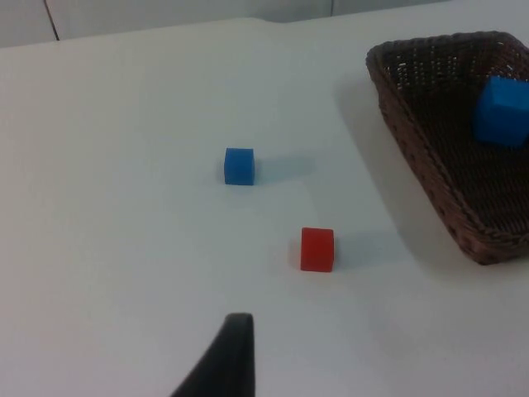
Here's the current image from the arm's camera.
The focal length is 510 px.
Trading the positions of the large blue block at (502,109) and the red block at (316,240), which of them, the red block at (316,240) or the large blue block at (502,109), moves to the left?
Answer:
The large blue block.
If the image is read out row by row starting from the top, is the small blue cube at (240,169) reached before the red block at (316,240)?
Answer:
Yes.
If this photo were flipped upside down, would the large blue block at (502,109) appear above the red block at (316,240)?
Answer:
No.
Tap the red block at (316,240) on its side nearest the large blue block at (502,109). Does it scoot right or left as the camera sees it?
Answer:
Left.
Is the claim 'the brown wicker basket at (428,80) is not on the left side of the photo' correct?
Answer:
Yes.
